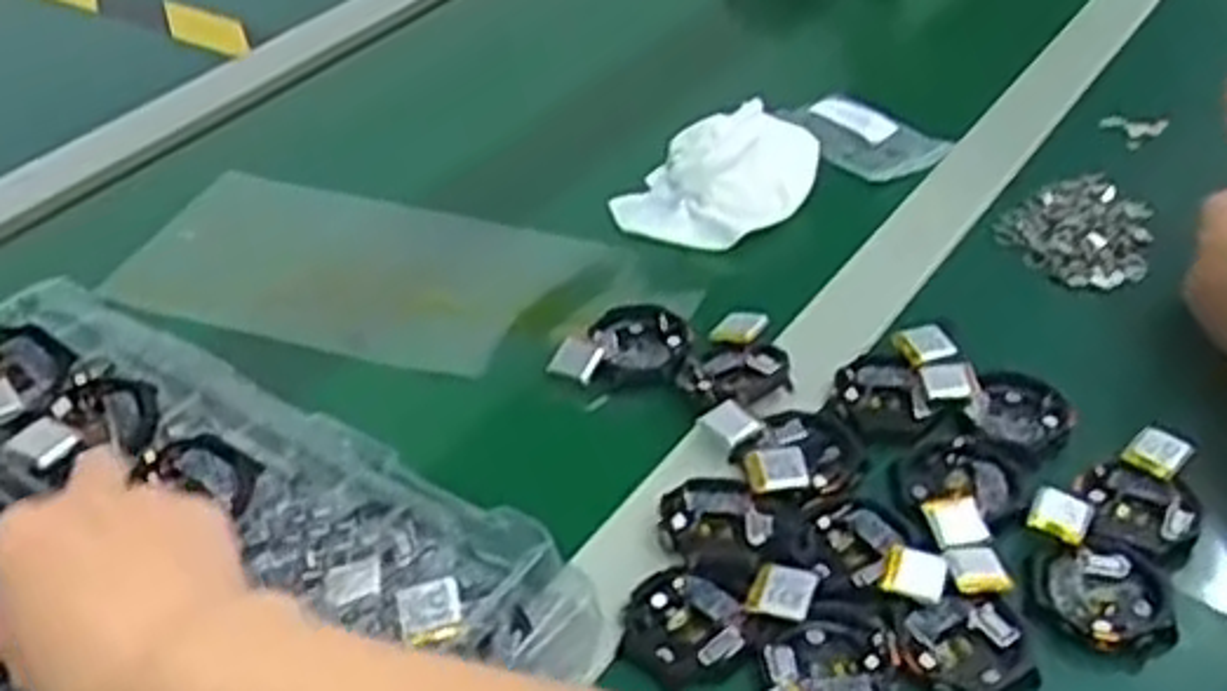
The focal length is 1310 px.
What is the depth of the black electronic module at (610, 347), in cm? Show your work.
Opposite edges: (546, 368), (692, 342)
Actual size: about 7.0 cm
Size in pixels = sqrt((692 - 546)^2 + (368 - 342)^2) = 148 px
Distance from the camera = focal length * actual size / size in pixels = 1310 * 7.0 / 148 = 62.0 cm
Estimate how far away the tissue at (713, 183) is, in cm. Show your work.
Opposite edges: (621, 231), (813, 134)
Actual size: about 11.6 cm
Size in pixels = sqrt((813 - 621)^2 + (231 - 134)^2) = 215 px
Distance from the camera = focal length * actual size / size in pixels = 1310 * 11.6 / 215 = 70.7 cm
